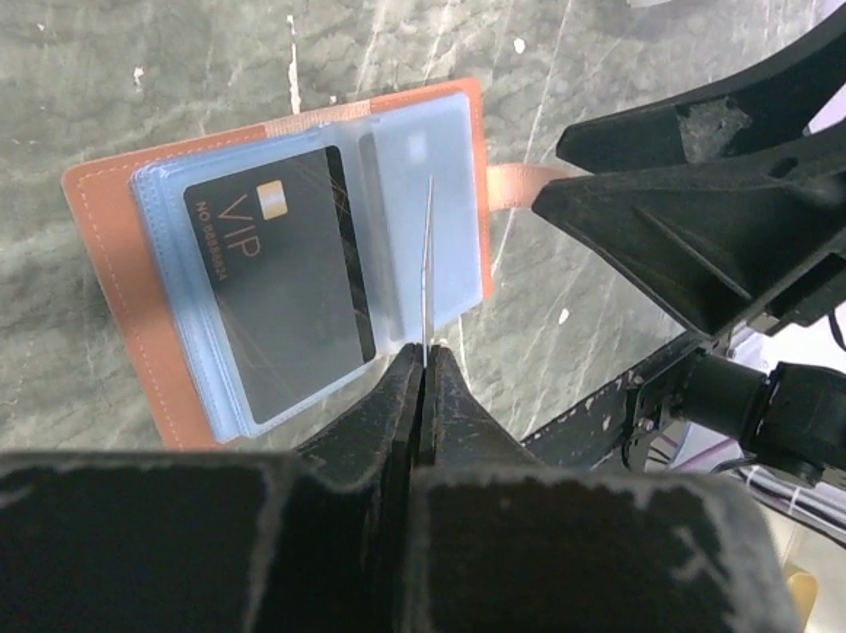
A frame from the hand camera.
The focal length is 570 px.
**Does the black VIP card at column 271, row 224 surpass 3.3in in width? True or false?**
false

